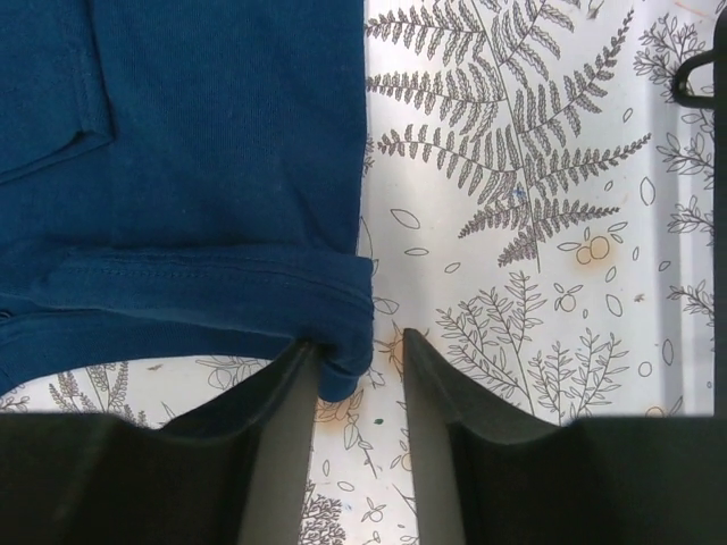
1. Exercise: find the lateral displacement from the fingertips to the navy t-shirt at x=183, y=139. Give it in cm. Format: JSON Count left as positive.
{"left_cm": 5.8}
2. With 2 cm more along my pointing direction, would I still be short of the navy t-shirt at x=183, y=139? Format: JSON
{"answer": true}
